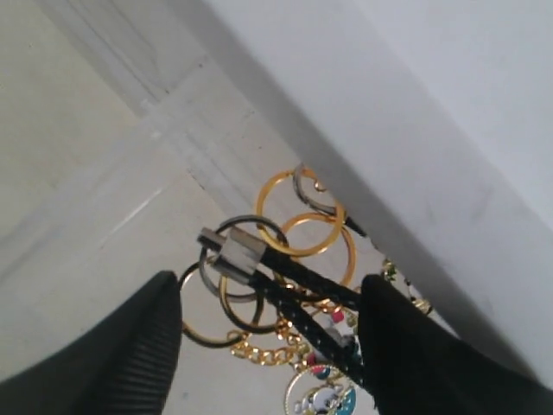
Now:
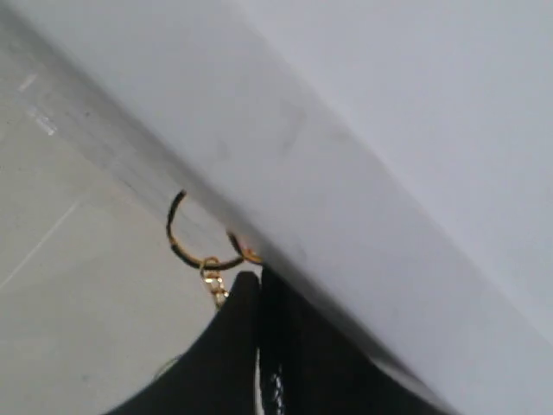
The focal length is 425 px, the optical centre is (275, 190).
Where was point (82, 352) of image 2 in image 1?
[180, 368]
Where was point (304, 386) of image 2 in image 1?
on the gripper
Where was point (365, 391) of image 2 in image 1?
on the gripper
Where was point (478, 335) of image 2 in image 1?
out of view
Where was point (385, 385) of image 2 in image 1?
on the gripper
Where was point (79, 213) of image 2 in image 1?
[193, 240]
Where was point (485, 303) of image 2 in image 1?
out of view
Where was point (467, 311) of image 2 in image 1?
out of view
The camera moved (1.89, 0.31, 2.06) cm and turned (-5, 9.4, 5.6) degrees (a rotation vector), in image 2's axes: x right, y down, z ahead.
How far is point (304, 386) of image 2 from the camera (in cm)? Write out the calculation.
In image 1: it moves with the camera, so can't triangulate
Depth by eye ≈ 6.7 cm
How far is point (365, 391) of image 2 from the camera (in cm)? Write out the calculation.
In image 1: it moves with the camera, so can't triangulate
Depth by eye ≈ 6.5 cm
